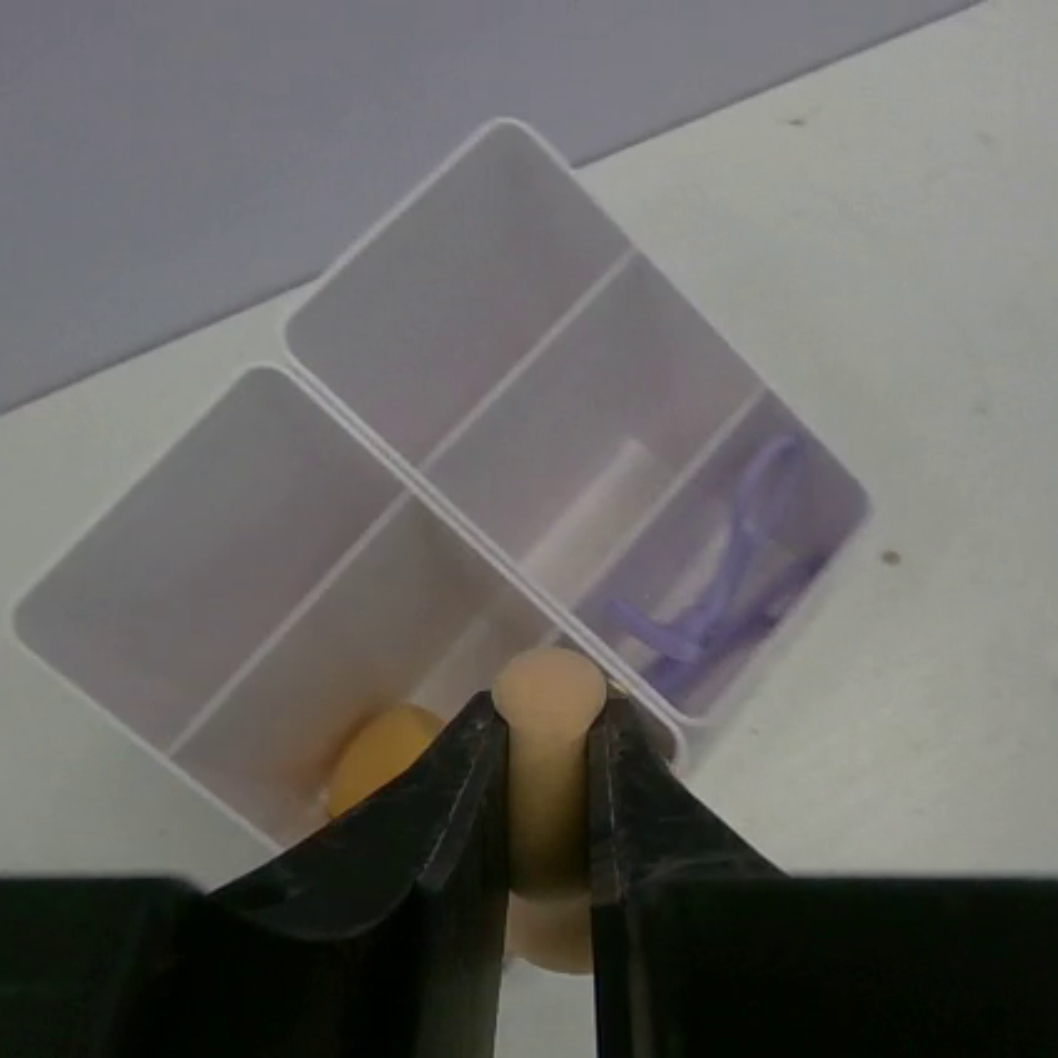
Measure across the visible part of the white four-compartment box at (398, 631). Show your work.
Real span ≈ 19.3 cm
Edge pixels: (230, 810), (697, 315)
Apparent span = √((697 − 230)² + (810 − 315)²) = 681 px
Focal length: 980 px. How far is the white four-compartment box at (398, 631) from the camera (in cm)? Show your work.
Distance from the camera = focal length × real span ÷ apparent span = 980 × 19.3 ÷ 681 = 27.8 cm
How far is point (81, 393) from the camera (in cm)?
41.3
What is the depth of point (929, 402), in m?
0.39
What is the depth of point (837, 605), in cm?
36.4
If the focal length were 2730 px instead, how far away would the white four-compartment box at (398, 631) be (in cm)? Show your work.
Distance from the camera = focal length × real span ÷ apparent span = 2730 × 19.3 ÷ 681 = 77.4 cm
